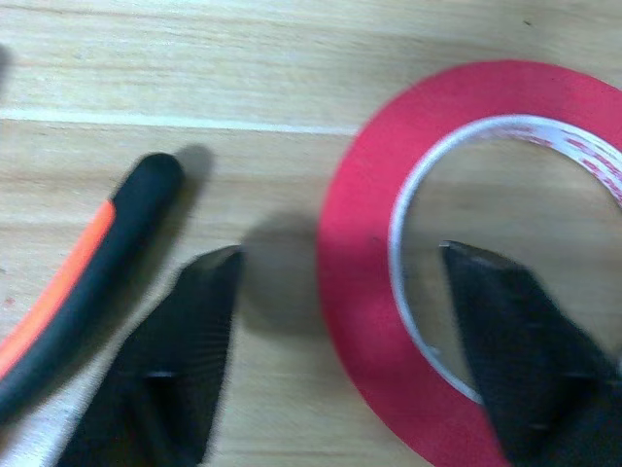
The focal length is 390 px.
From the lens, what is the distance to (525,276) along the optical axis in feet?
0.251

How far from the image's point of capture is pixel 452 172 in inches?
4.66

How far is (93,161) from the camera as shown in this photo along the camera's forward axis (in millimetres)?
108

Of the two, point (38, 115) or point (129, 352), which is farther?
point (38, 115)

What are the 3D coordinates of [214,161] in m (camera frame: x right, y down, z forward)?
(-0.026, -0.021, 0.111)

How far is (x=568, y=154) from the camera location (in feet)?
0.402

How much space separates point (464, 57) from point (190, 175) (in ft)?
0.315

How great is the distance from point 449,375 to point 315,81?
0.094m

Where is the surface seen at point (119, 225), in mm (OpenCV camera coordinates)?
(-47, -2, 96)

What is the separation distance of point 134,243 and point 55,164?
3.6 cm

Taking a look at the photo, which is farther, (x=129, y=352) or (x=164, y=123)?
(x=164, y=123)

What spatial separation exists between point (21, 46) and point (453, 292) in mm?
141

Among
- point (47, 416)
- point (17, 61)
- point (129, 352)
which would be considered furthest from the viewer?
point (17, 61)

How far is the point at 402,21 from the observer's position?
127 millimetres

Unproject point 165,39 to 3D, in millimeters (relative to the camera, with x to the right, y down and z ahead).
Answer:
(-43, -60, 118)

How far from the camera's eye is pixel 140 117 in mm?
112

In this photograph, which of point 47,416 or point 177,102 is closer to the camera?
point 47,416

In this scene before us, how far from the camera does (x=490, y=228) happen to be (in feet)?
0.381

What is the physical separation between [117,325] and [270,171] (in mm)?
59

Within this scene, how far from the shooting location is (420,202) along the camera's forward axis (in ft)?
0.379

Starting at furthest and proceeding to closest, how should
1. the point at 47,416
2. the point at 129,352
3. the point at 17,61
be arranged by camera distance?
the point at 17,61
the point at 47,416
the point at 129,352

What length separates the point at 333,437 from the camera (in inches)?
3.88
